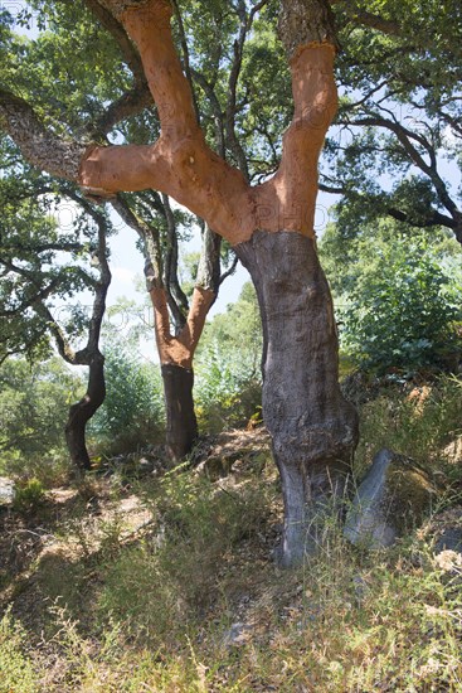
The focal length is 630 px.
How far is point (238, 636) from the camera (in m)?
3.369
